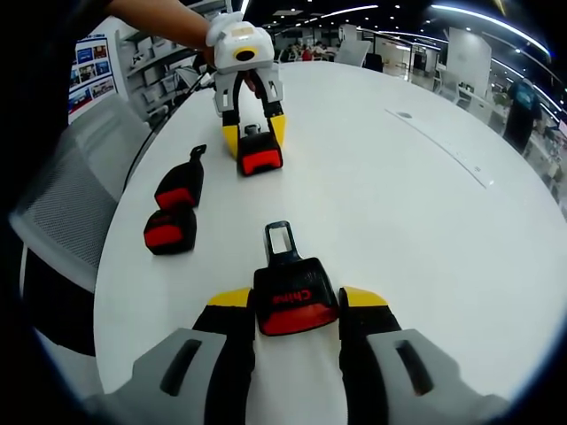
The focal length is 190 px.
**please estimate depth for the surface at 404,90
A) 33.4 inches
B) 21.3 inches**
B)

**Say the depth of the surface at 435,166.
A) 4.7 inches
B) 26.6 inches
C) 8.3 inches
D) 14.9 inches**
C)

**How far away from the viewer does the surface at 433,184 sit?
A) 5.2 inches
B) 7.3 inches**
B)

